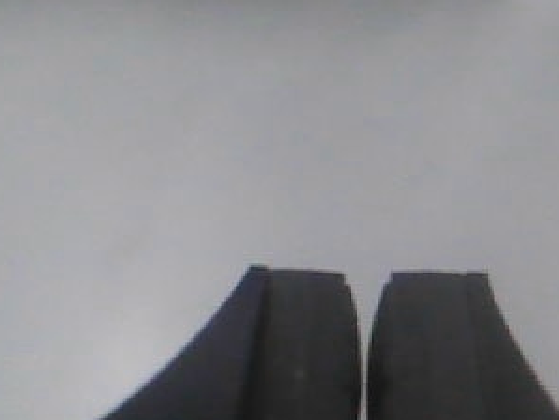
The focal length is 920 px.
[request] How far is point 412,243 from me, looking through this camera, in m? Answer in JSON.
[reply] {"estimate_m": 1.505}
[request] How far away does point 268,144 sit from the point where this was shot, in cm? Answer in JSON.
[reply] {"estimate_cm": 173.0}
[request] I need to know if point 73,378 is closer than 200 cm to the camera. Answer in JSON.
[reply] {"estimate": true}
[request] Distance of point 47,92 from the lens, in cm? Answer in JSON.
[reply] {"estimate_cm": 192.6}
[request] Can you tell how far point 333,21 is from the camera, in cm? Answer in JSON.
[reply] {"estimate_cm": 204.5}
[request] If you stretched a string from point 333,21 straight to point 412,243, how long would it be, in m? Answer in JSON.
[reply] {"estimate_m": 0.728}
